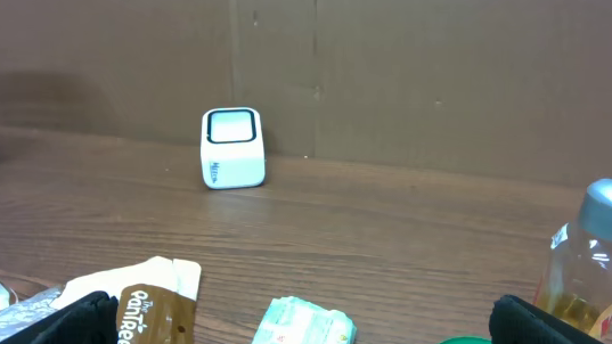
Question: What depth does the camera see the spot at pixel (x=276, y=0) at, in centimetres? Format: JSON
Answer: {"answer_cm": 56.5}

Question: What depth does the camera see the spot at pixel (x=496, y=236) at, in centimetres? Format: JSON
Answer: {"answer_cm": 43.4}

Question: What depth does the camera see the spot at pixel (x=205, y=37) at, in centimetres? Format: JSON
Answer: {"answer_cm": 62.3}

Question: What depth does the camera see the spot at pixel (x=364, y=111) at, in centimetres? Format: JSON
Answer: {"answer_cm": 59.2}

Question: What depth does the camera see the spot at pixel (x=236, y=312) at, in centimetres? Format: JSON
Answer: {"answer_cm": 33.1}

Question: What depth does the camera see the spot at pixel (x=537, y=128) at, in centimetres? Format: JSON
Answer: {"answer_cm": 52.6}

